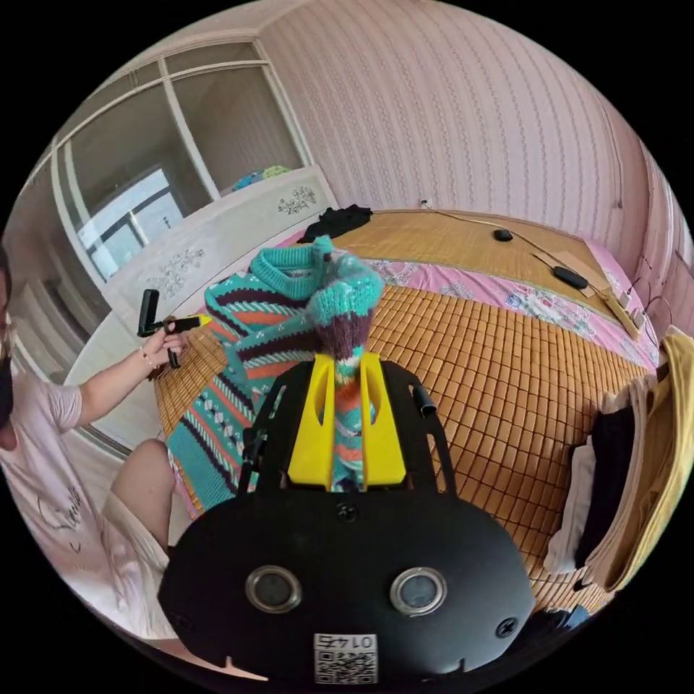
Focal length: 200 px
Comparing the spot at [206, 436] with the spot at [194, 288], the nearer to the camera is the spot at [206, 436].
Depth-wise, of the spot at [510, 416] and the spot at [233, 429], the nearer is the spot at [510, 416].
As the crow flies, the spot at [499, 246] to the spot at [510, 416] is 39in.
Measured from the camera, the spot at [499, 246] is 32in away.
